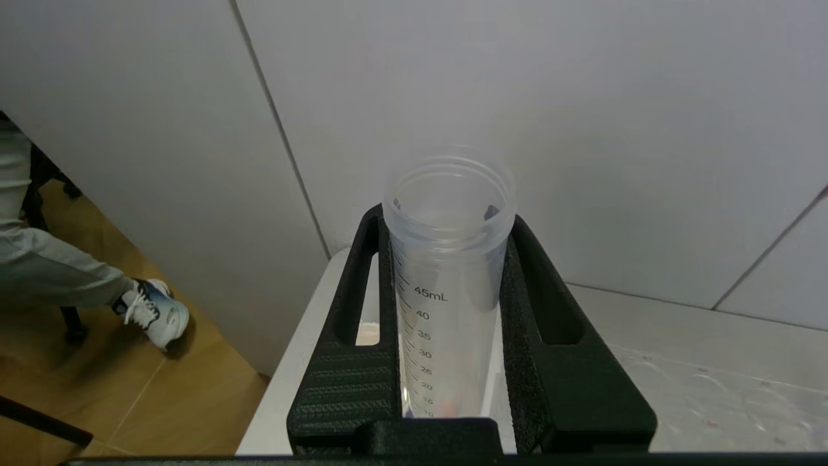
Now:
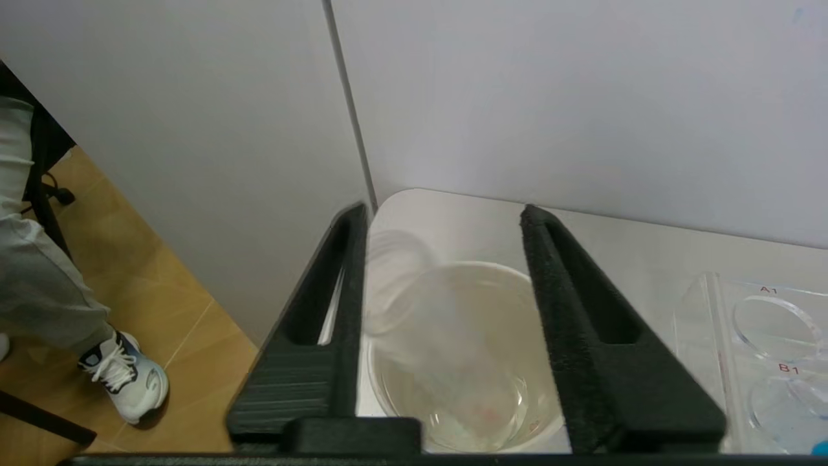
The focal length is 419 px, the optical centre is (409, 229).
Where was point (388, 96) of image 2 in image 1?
[331, 188]
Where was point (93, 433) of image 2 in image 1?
[89, 434]
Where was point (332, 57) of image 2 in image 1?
[289, 164]
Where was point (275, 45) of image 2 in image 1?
[248, 153]
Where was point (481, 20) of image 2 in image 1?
[385, 154]
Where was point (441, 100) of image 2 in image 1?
[367, 194]
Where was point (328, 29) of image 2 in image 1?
[285, 148]
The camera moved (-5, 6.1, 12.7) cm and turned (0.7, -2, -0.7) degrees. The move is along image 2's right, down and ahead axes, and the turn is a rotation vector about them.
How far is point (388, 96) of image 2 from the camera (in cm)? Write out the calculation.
In image 1: (331, 188)
Lens distortion: small
Corrected for the turn = (331, 188) rotated by (-0.7, 2, 0.7) degrees = (347, 193)
Parallax in y = 193 - 96 = 97 px
Pixels from centre = 193 - 229 = -36 px
Depth = (focal length × move down - pixels from centre × move ahead) / parallax = (419 × 6.1 - (-36) × 12.7) / 97 = (2555.9 - (-457.2)) / 97 = 3013.1 / 97 = 31.1 cm
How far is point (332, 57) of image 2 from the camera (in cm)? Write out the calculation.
In image 1: (289, 164)
Lens distortion: small
Corrected for the turn = (289, 164) rotated by (-0.7, 2, 0.7) degrees = (306, 168)
Parallax in y = 168 - 57 = 111 px
Pixels from centre = 168 - 229 = -61 px
Depth = (focal length × move down - pixels from centre × move ahead) / parallax = (419 × 6.1 - (-61) × 12.7) / 111 = (2555.9 - (-774.7)) / 111 = 3330.6 / 111 = 30.0 cm
